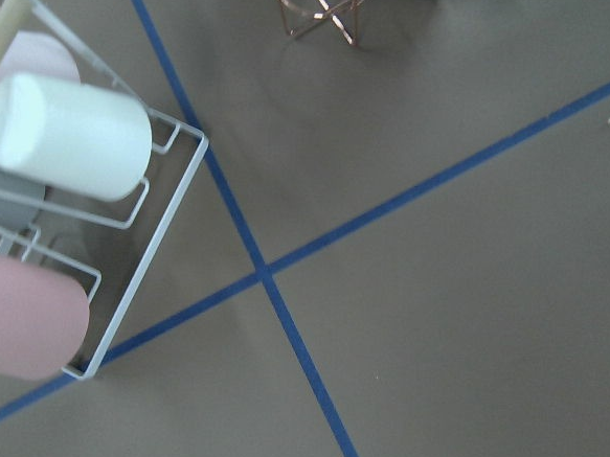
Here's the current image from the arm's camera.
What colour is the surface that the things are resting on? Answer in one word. Grey
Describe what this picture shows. A white wire rack holding pale cups lies on a grey surface crossed by blue lines, with part of a copper-coloured wire object at the top.
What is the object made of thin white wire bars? a wire rack
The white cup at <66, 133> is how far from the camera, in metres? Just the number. 0.299
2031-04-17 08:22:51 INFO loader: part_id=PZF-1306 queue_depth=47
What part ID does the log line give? PZF-1306
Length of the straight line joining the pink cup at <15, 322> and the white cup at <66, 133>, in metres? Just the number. 0.127
